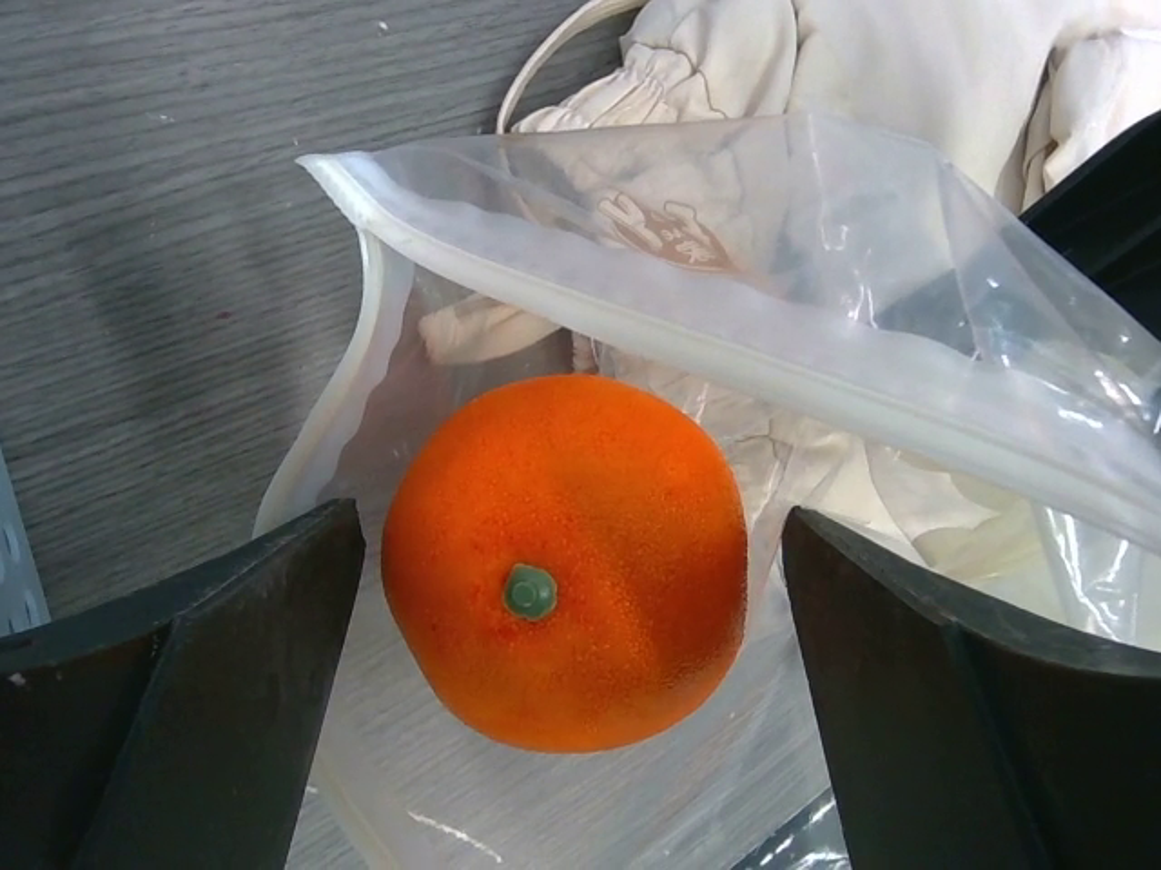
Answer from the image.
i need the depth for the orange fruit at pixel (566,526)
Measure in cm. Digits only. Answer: 11.9
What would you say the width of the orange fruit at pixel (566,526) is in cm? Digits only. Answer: 6.6
